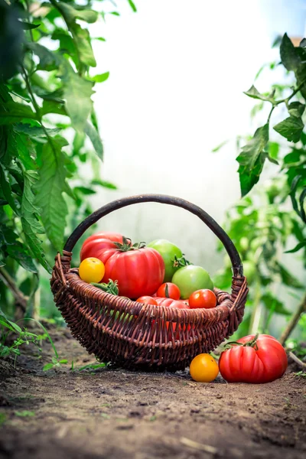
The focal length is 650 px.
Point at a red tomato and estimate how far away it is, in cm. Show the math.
Location: (254, 360)
Edges: (219, 367), (286, 355)
Span in the image = sqrt((286 - 219)**2 + (367 - 355)**2) = 68 px
Actual span ~ 10.6 cm
Distance = focal length * actual span / span in the image = 650 * 10.6 / 68 = 101.3 cm
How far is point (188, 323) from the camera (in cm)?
97.7
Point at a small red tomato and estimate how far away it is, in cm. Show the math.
Location: (202, 299)
Edges: (189, 301), (216, 297)
Span in the image = sqrt((216 - 189)**2 + (301 - 297)**2) = 27 px
Actual span ~ 4.2 cm
Distance = focal length * actual span / span in the image = 650 * 4.2 / 27 = 101.1 cm
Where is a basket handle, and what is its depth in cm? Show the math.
Location: (161, 200)
Edges: (92, 213), (229, 237)
Span in the image = sqrt((229 - 92)**2 + (237 - 213)**2) = 139 px
Actual span ~ 22.6 cm
Distance = focal length * actual span / span in the image = 650 * 22.6 / 139 = 105.7 cm
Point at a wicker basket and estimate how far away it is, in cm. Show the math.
Location: (148, 321)
Edges: (55, 297), (242, 318)
Span in the image = sqrt((242 - 55)**2 + (318 - 297)**2) = 188 px
Actual span ~ 28.4 cm
Distance = focal length * actual span / span in the image = 650 * 28.4 / 188 = 98.2 cm
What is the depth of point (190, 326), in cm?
98.2
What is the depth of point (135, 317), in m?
0.962
